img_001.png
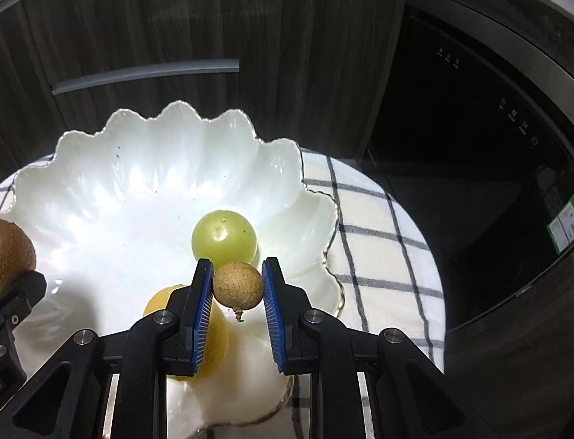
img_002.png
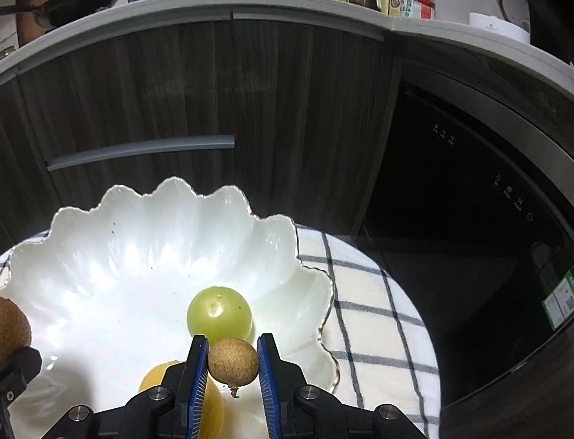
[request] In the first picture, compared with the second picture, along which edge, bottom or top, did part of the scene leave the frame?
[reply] top
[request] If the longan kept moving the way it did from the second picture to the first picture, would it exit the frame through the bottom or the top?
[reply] the top
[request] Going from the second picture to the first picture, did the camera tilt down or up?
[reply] down
